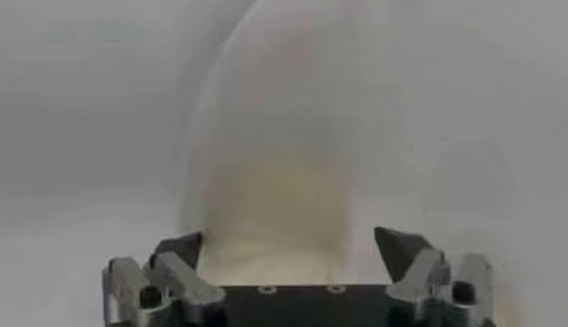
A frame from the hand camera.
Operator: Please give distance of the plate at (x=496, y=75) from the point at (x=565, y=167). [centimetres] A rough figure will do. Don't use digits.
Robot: Eight centimetres
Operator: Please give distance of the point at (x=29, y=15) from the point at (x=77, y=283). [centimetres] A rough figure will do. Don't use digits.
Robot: Fourteen centimetres
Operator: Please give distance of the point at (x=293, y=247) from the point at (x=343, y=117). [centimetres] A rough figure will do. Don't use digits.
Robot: Eight centimetres
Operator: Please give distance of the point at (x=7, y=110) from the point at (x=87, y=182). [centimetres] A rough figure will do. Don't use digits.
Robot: Five centimetres
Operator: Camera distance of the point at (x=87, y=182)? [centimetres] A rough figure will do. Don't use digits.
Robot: Twenty-five centimetres
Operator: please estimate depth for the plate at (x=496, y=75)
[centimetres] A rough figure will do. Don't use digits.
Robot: Twenty-nine centimetres
